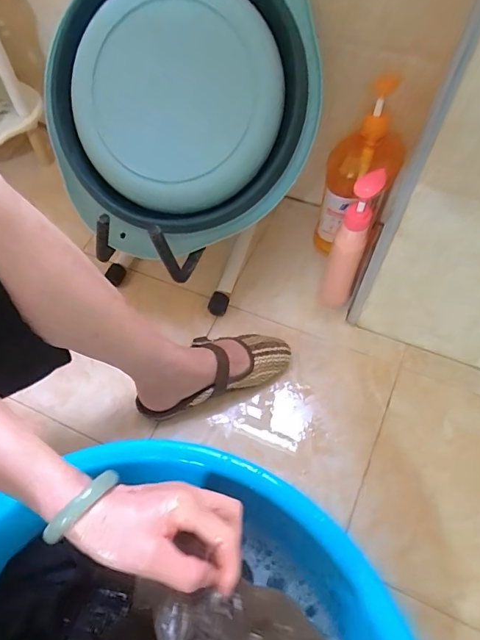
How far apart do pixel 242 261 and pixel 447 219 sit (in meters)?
0.358

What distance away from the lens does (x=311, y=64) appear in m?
0.564

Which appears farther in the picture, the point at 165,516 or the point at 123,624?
the point at 123,624

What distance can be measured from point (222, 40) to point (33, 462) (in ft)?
1.785

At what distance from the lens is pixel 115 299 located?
0.486 meters

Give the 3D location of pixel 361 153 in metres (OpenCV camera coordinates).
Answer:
(0.168, -0.232, 0.650)

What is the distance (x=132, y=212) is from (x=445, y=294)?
442 mm

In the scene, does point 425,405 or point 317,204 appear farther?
point 317,204

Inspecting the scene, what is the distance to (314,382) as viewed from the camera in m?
0.675

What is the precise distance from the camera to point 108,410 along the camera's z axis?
66.7cm

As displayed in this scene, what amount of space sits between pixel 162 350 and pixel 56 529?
0.278 meters

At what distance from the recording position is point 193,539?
0.317 metres

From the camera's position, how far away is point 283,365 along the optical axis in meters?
0.673

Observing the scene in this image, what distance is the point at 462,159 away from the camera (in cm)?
45.5

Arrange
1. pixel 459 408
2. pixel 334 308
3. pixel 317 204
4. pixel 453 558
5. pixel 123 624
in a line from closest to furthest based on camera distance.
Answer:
pixel 123 624
pixel 453 558
pixel 459 408
pixel 334 308
pixel 317 204

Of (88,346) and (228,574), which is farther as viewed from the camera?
(88,346)

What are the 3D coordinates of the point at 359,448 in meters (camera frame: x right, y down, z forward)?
(0.167, 0.184, 0.621)

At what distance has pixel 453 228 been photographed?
515 millimetres

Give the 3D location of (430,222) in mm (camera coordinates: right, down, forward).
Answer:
(214, -109, 523)

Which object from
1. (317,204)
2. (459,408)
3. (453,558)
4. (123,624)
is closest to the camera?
(123,624)

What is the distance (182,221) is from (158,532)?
0.435 meters

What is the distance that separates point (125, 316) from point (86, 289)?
0.068 meters

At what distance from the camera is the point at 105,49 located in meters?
0.587
